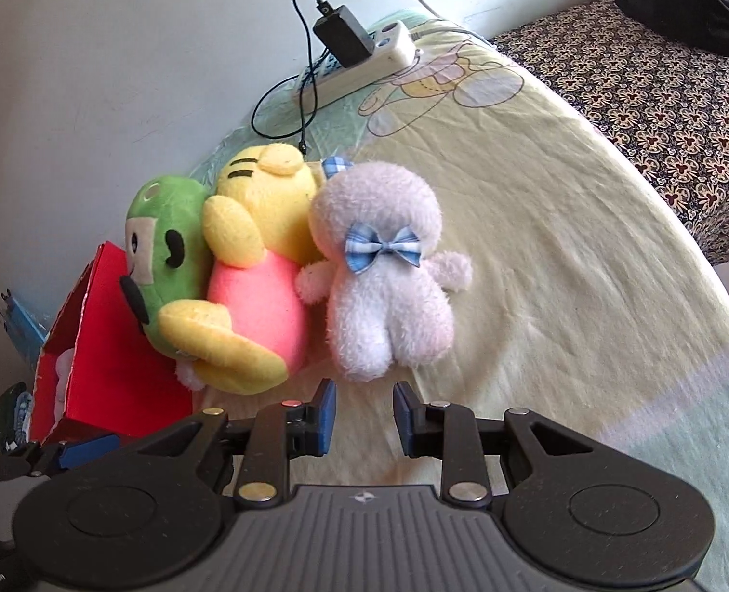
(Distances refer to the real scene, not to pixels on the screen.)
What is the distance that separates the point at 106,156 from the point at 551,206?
2.630ft

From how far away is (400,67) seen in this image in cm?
38.0

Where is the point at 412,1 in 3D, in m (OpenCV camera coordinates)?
(0.088, -0.549, 0.495)

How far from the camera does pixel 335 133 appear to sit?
0.399 m

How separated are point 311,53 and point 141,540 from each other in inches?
27.95

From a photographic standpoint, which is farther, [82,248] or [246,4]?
[82,248]

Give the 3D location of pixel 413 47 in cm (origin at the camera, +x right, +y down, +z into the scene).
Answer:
(6.3, -32.4, 38.3)

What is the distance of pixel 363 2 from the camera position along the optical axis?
0.486m

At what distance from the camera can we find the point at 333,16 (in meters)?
0.314

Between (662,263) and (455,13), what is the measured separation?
649 mm

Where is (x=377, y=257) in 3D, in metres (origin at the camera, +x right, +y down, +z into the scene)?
(0.007, -0.020, 0.190)

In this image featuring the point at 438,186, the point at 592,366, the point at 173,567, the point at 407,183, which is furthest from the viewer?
the point at 438,186

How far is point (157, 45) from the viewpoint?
44.6 cm

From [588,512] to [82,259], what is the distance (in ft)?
3.500

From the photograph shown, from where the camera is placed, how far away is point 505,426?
0.274ft

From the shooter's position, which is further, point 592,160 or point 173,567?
point 592,160

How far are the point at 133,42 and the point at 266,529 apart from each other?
738mm

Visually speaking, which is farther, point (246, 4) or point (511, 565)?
point (246, 4)

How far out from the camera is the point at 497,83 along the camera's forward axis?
28.4 cm

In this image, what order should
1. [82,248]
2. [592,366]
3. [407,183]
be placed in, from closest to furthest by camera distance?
[592,366], [407,183], [82,248]

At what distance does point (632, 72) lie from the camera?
14.87 inches

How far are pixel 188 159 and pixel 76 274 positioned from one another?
0.504 m

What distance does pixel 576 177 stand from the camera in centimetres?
20.4
